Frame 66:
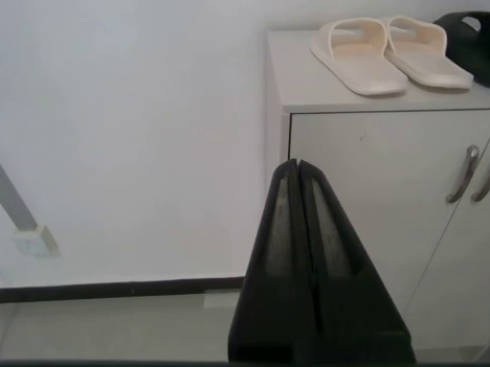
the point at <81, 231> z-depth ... 75cm
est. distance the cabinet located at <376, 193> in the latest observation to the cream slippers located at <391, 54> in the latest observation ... 16cm
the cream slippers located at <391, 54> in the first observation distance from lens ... 37cm
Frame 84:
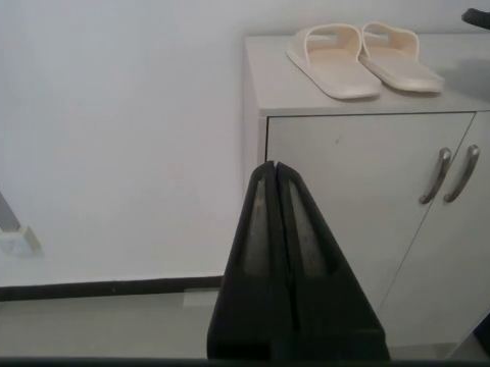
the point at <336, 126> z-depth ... 33cm
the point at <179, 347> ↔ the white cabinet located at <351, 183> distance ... 63cm
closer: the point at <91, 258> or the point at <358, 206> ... the point at <358, 206>
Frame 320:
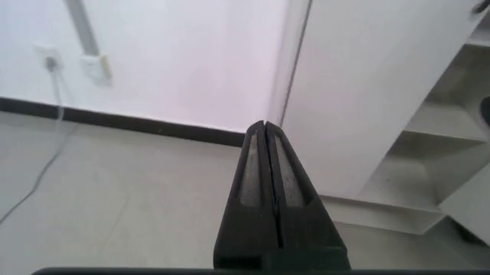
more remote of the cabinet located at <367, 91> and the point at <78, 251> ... the point at <78, 251>
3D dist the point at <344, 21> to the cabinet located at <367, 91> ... 12cm
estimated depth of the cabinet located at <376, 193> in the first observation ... 38cm
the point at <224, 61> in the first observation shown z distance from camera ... 53cm
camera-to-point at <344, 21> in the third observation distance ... 32cm
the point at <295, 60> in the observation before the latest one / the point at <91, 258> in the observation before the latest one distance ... 66cm
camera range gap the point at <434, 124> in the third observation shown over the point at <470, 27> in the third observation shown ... 21cm
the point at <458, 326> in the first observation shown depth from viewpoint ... 61cm
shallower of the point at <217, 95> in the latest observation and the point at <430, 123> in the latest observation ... the point at <430, 123> in the latest observation
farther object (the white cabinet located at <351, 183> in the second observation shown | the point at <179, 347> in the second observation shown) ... the point at <179, 347> in the second observation shown
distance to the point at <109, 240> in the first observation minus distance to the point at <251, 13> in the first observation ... 27cm
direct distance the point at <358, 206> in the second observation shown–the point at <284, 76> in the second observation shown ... 18cm
